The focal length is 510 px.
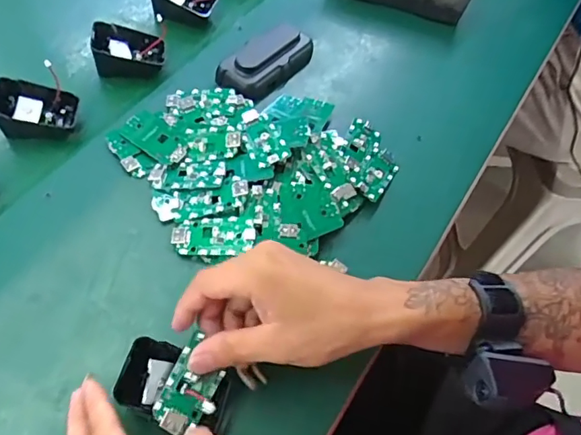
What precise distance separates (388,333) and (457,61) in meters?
0.393

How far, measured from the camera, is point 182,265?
15.59 inches

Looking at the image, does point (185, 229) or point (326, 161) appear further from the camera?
point (326, 161)

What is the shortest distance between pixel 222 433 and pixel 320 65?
1.220 ft

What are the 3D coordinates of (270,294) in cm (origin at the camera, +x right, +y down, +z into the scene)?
(-1.2, 4.6, 30.8)

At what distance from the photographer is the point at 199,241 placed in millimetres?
396

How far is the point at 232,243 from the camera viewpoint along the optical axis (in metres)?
0.394

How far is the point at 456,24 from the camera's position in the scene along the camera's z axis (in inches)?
23.31

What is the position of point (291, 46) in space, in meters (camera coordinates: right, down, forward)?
(0.001, -0.174, 0.507)

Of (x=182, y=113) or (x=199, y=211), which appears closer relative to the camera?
(x=199, y=211)

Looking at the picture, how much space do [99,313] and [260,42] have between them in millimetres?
307

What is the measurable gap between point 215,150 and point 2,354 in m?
0.221

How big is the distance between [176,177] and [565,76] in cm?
62.8

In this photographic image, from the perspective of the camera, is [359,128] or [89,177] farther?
[359,128]

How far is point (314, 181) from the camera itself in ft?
1.412

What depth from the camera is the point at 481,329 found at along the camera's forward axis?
357mm

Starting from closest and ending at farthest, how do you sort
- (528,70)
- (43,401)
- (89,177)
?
(43,401)
(89,177)
(528,70)

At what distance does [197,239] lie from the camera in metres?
0.397

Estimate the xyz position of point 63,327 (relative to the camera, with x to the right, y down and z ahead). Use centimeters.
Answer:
(-16.1, 7.7, 35.7)

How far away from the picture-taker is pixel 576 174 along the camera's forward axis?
0.823m

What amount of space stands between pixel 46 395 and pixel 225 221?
0.172m

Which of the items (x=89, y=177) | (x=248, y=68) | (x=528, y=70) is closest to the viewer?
(x=89, y=177)

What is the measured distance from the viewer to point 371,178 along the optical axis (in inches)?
17.70
